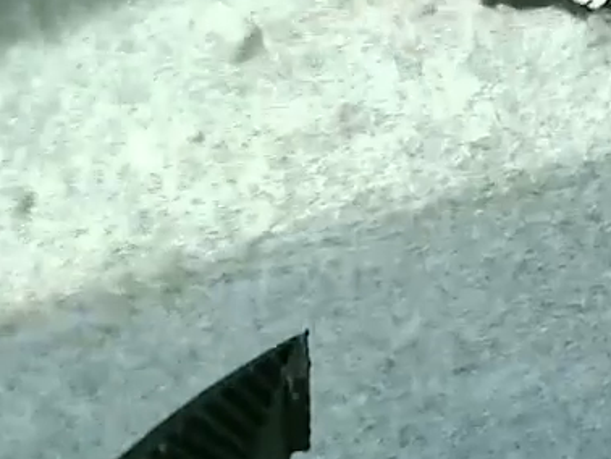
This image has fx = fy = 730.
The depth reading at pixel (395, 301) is 23 centimetres.
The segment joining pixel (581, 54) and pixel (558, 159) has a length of 3 centimetres.
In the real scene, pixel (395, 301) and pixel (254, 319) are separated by 5 centimetres, point to point.
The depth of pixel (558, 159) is 21 centimetres.
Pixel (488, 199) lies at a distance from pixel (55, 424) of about 16 centimetres.
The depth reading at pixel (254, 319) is 23 centimetres.
